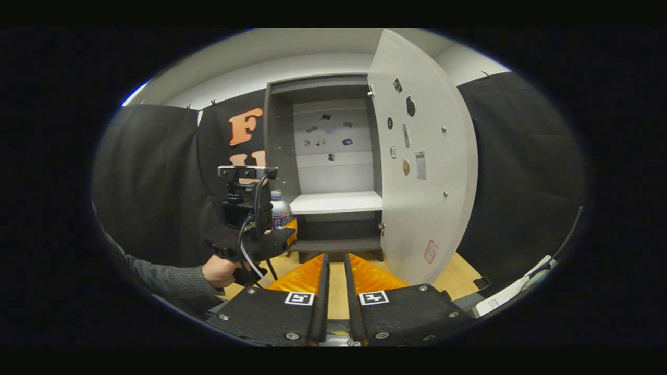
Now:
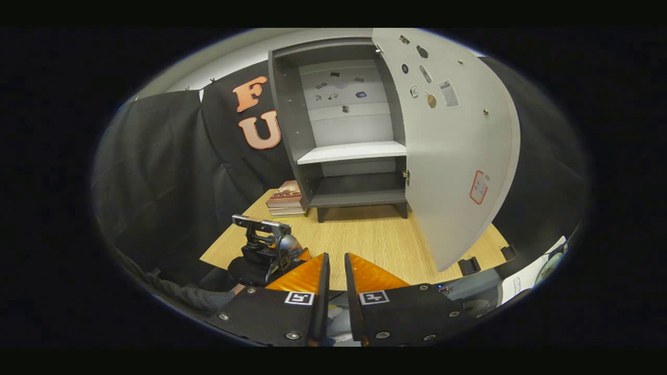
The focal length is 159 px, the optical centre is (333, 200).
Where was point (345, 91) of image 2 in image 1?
[333, 137]
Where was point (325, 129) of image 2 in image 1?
[311, 177]
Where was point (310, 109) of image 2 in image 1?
[298, 155]
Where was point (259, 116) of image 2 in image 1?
[250, 154]
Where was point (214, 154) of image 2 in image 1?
[204, 185]
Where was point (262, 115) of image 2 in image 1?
[253, 153]
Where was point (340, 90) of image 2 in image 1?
[328, 135]
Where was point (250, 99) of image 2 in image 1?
[244, 133]
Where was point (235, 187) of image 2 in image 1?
[220, 221]
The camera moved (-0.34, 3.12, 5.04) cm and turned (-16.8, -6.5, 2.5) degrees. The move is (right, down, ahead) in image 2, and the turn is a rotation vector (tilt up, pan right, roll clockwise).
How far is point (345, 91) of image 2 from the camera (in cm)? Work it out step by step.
Match in image 1: (333, 137)
Lens distortion: too large to triangulate
Depth by eye ≈ 60.1 cm
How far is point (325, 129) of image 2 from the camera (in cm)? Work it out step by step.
Match in image 1: (311, 177)
Lens distortion: too large to triangulate
Depth by eye ≈ 75.0 cm
